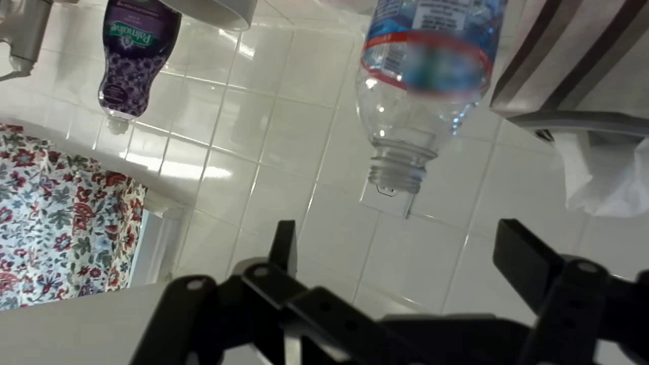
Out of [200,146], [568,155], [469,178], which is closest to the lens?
[568,155]

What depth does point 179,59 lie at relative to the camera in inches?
27.72

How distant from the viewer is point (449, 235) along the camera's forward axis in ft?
1.446

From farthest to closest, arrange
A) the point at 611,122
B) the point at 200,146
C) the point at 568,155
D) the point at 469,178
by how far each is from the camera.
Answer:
the point at 200,146 → the point at 469,178 → the point at 568,155 → the point at 611,122

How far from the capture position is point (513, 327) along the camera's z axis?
0.092 meters

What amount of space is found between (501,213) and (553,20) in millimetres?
251

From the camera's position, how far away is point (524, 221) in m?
0.404

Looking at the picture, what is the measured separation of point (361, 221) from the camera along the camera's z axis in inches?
19.58

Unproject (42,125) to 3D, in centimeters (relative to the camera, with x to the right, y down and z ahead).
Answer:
(-70.0, -14.6, 91.6)

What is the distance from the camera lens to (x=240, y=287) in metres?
0.113

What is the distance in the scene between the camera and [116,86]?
0.530 m

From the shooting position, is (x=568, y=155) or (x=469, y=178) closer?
(x=568, y=155)

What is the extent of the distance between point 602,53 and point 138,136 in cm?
75.9

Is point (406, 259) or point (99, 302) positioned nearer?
point (406, 259)

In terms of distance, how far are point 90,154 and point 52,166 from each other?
115 millimetres

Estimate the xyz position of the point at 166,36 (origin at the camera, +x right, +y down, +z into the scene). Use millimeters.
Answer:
(-236, -219, 545)

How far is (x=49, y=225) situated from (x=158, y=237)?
251 millimetres

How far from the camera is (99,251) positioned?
0.703 meters

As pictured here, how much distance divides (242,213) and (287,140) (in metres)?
0.141

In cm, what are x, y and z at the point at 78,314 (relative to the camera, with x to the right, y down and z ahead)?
(-32.1, 16.7, 48.0)

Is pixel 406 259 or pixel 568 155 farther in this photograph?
pixel 406 259

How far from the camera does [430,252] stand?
17.73 inches

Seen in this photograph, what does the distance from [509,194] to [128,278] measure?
626 mm
